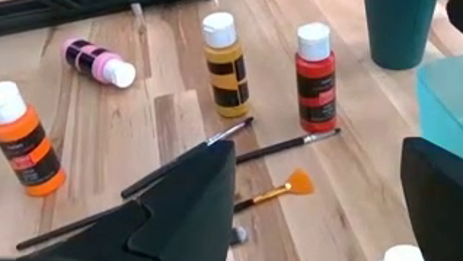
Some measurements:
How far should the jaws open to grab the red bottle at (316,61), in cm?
3.0

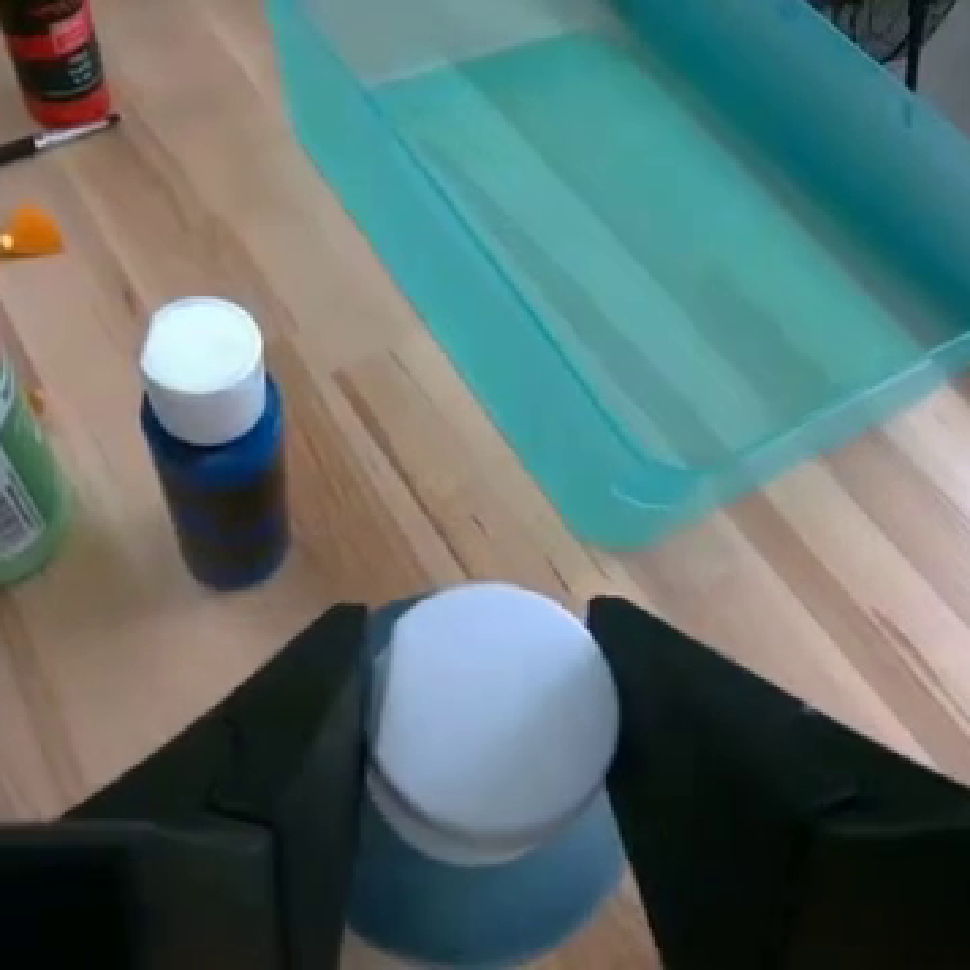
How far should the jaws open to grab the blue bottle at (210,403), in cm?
3.0

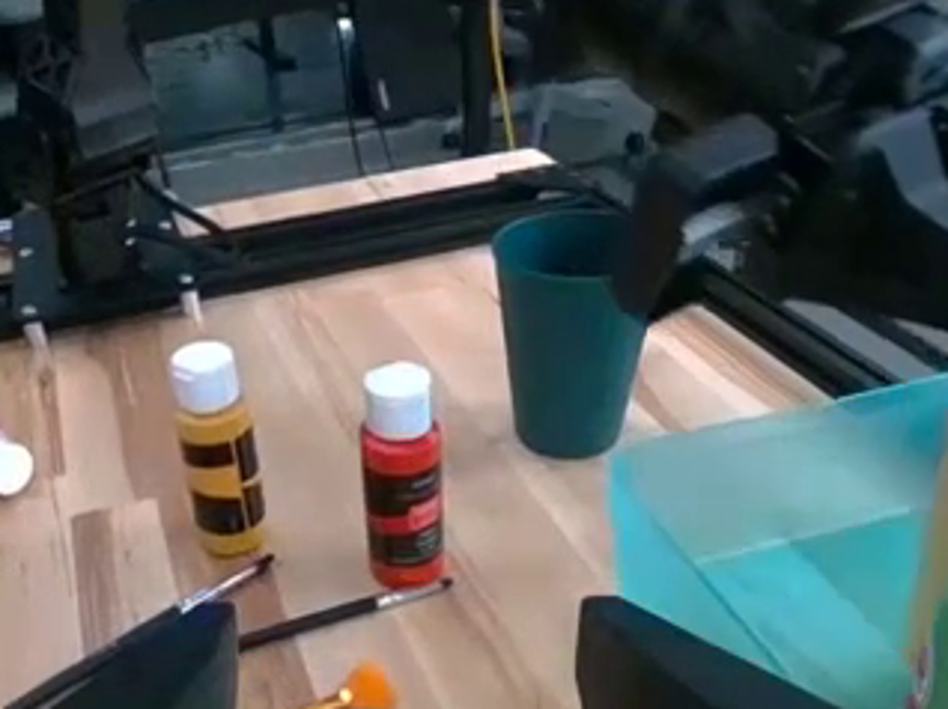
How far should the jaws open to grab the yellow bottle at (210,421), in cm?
3.1

